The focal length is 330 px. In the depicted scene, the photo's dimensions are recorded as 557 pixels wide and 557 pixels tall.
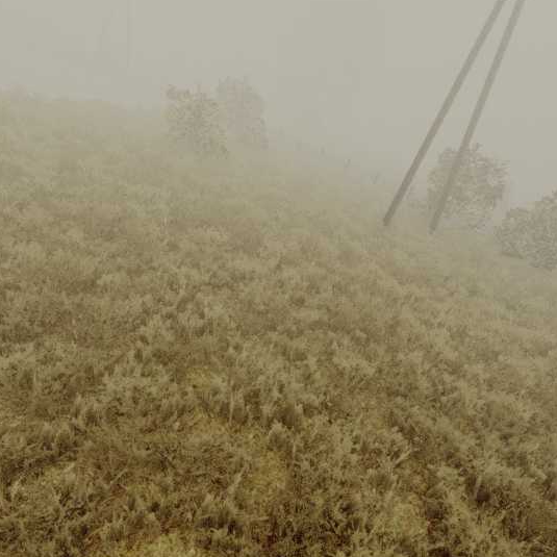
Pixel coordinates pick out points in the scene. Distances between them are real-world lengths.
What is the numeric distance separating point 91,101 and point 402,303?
56.6 ft

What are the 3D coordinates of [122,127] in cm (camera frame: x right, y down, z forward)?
(-580, -567, 1254)

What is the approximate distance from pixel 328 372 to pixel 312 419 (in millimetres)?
931

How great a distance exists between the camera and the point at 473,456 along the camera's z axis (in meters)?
4.00

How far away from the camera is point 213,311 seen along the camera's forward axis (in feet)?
15.9

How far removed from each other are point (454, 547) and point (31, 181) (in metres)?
8.64

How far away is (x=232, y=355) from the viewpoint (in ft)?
14.8

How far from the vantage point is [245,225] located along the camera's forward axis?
26.0 ft

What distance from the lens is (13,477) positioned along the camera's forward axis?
9.36 feet

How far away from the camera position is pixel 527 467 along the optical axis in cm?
413

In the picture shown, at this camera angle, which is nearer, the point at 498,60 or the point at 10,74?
the point at 498,60

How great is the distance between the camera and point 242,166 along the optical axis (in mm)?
14504

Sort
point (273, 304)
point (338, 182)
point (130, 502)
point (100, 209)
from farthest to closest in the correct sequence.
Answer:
1. point (338, 182)
2. point (100, 209)
3. point (273, 304)
4. point (130, 502)

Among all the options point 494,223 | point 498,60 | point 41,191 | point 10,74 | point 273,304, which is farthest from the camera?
point 10,74

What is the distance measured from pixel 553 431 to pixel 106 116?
18.8 m

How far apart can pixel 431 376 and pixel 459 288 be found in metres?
4.57

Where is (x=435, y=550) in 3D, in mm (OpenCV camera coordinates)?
(1446, 2479, 3072)

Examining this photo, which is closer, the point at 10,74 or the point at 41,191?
the point at 41,191

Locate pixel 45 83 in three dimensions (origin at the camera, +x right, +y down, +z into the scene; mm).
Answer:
(-15211, -12801, 22126)

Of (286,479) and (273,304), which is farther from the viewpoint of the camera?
(273,304)

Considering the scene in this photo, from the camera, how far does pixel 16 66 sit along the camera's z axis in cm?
2562
